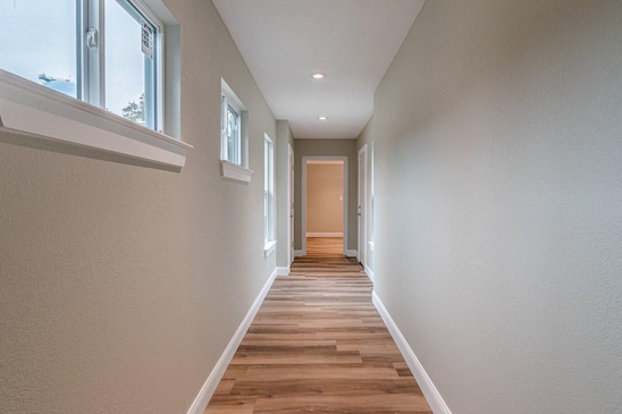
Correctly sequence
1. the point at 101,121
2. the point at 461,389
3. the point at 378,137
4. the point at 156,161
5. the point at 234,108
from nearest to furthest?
the point at 101,121 → the point at 156,161 → the point at 461,389 → the point at 234,108 → the point at 378,137

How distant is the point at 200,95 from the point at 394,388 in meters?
2.12

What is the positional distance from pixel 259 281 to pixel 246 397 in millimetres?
1770

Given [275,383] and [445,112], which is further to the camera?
[275,383]

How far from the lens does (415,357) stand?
227 centimetres

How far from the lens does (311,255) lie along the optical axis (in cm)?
723

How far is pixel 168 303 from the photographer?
1497mm

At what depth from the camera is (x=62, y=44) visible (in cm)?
99

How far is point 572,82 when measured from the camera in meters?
0.84

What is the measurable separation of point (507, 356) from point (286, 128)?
4743mm

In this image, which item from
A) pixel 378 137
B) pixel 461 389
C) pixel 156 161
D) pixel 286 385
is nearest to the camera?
pixel 156 161

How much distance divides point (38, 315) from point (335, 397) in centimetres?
175

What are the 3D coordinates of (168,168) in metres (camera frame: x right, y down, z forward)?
(-0.61, -0.17, 1.47)

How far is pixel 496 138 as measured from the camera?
1227 millimetres

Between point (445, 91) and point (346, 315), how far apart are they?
2.53 m

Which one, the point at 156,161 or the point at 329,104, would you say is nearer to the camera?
the point at 156,161

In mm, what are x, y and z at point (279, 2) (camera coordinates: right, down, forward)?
(-192, -1271, 2086)

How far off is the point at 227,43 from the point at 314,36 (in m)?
0.65

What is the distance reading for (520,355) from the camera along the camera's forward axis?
109 cm

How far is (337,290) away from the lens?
4.51 meters

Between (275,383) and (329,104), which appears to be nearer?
(275,383)

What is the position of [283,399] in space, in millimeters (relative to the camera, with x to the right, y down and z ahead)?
(-164, 1155, 2078)

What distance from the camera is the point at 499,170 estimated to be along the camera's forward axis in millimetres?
1206
